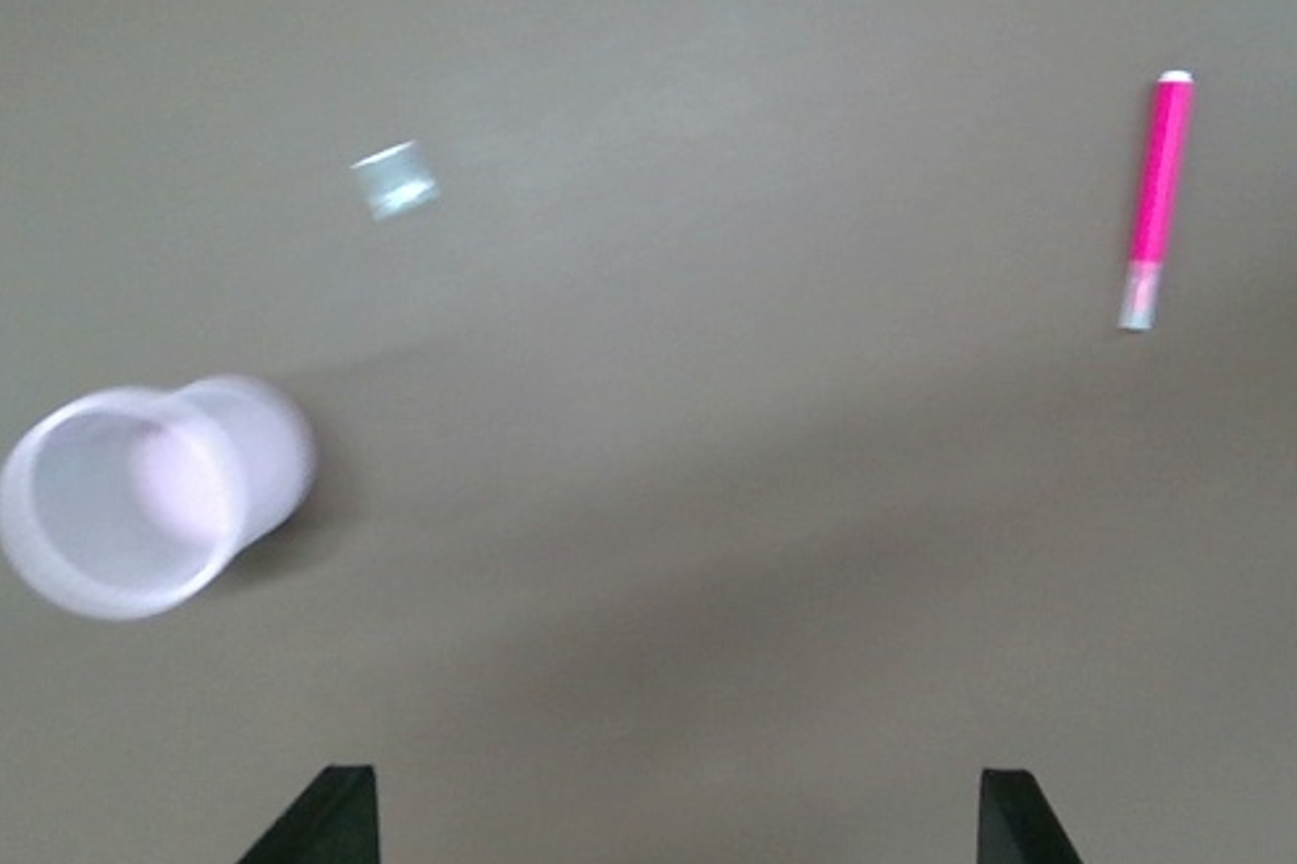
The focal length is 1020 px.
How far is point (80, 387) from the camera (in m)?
0.498
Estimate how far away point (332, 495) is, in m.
0.514
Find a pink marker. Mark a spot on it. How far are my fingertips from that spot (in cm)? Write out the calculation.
Where the fingertips would meet: at (682, 792), depth ≈ 16.4 cm
Pink marker: at (1172, 106), depth ≈ 51.5 cm
Ahead = object depth - fingertip depth = 51.5 - 16.4 = 35.1 cm
Right of the fingertips ≈ 22.7 cm
Down from the fingertips ≈ -21.6 cm
Straight-line distance = sqrt(ahead^2 + right^2 + down^2) = sqrt(35.1^2 + 22.7^2 + (-21.6)^2) = 47.1 cm
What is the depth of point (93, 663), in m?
0.518
